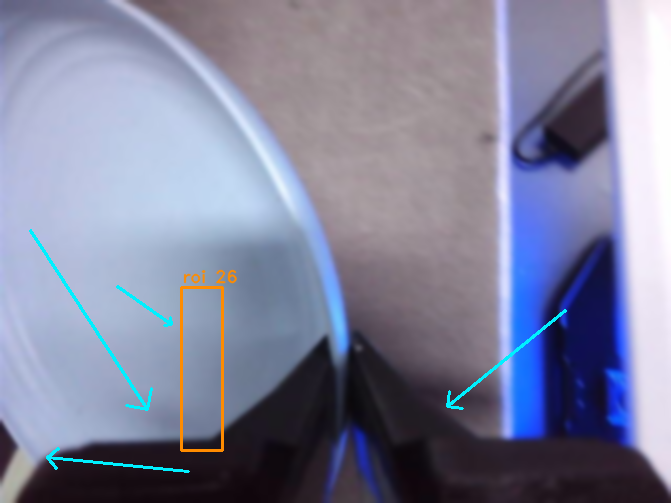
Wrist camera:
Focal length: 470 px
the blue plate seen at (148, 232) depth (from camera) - 158 mm
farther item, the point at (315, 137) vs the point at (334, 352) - the point at (315, 137)
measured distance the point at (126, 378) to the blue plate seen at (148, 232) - 62 mm
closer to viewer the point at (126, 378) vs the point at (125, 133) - the point at (125, 133)
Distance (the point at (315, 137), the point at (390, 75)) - 56 mm
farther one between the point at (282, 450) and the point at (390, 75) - the point at (390, 75)
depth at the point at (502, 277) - 233 mm
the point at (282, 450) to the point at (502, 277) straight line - 188 mm
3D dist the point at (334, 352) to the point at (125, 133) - 92 mm
